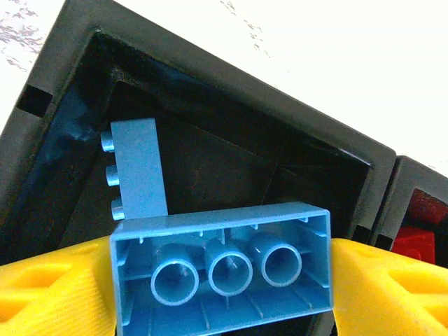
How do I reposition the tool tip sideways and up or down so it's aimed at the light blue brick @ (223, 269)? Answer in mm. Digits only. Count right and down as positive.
[-1, +1]
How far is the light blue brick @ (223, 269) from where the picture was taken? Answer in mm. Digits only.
90
